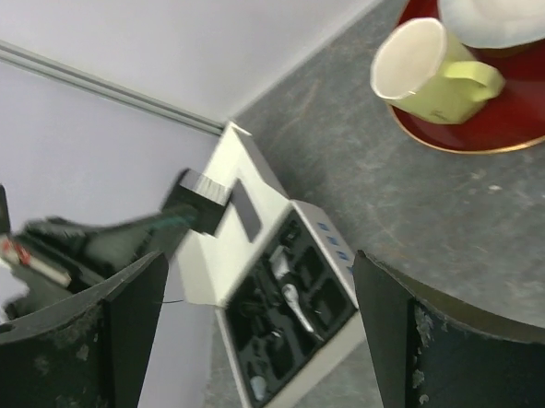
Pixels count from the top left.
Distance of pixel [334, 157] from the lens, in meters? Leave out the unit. 0.589
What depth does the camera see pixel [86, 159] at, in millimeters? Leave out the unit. 787
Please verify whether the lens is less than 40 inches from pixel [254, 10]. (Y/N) Y
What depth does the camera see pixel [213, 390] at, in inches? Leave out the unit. 28.8
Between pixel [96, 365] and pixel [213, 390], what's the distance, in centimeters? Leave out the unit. 73.9
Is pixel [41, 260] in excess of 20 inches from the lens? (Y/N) N
